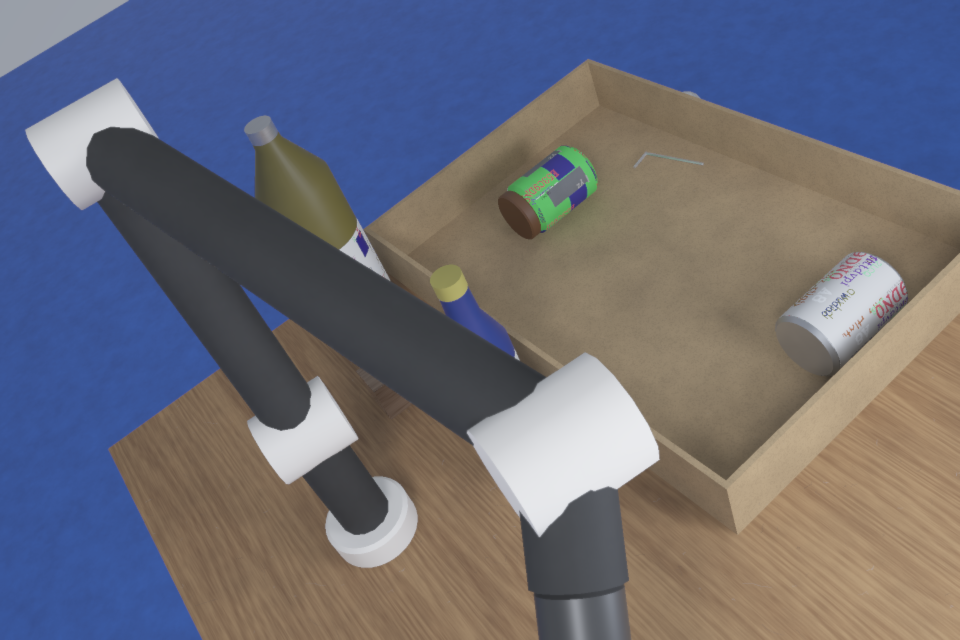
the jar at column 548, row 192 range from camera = 1.147 m
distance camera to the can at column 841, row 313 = 0.874 m
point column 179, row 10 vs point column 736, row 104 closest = point column 736, row 104
